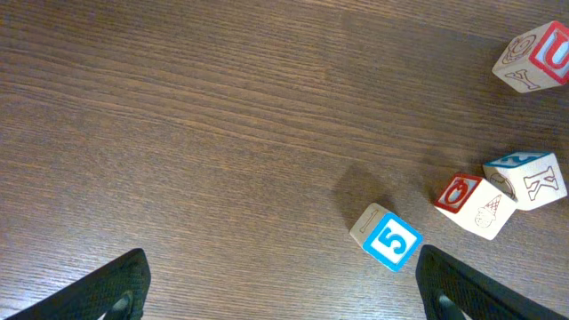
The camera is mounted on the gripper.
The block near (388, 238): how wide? The block near (388, 238): about 0.040 metres.
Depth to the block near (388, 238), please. Approximately 0.185 metres.
